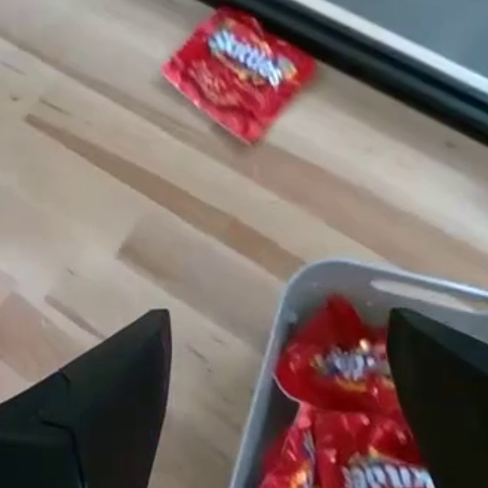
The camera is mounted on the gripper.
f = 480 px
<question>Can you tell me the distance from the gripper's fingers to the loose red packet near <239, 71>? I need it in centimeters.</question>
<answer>24.8 centimeters</answer>
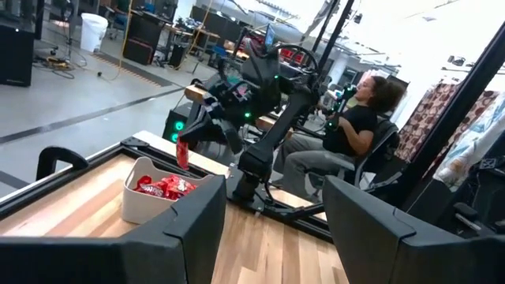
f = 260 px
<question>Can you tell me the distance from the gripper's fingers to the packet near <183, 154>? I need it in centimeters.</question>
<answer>42.3 centimeters</answer>
